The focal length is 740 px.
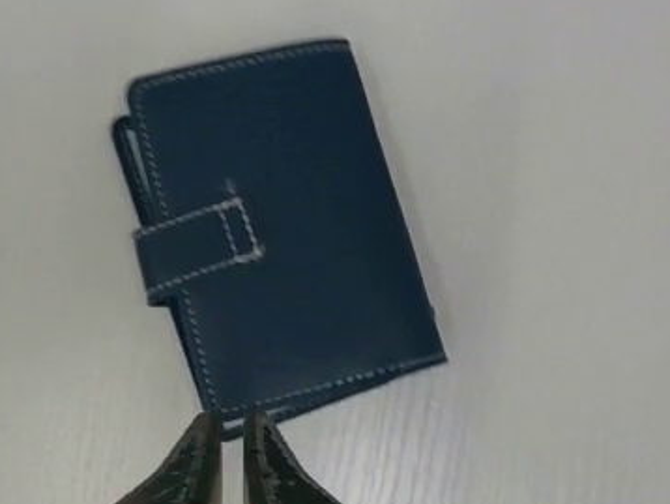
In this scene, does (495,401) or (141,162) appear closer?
(141,162)

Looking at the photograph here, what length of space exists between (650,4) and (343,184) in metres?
0.13

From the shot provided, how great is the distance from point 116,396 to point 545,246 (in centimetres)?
14.5

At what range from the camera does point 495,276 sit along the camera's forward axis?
0.24m

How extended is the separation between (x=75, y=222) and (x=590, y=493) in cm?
18.5

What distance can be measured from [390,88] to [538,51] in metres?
0.05

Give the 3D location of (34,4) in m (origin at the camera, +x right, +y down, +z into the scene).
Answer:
(-0.097, -0.080, 0.235)

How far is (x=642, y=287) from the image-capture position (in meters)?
0.25

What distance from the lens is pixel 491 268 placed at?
0.24 m

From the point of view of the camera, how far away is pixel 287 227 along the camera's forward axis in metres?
0.22

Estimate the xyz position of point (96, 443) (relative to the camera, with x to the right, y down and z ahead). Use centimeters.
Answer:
(-7.3, 5.9, 21.5)

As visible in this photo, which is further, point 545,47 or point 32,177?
point 545,47

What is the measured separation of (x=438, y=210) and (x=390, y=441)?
75mm

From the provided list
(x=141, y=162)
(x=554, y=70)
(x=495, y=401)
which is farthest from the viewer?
(x=554, y=70)

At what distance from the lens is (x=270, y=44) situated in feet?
0.80

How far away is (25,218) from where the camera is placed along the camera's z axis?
0.734ft

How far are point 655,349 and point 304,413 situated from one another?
4.61 inches

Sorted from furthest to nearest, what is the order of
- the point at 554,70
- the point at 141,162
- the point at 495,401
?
the point at 554,70
the point at 495,401
the point at 141,162

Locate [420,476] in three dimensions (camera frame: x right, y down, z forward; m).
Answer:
(0.027, 0.070, 0.229)

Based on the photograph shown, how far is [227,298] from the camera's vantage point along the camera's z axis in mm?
211

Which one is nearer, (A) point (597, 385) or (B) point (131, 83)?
(B) point (131, 83)

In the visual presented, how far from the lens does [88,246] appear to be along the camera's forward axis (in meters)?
0.23

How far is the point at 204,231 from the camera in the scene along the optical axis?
0.21 m
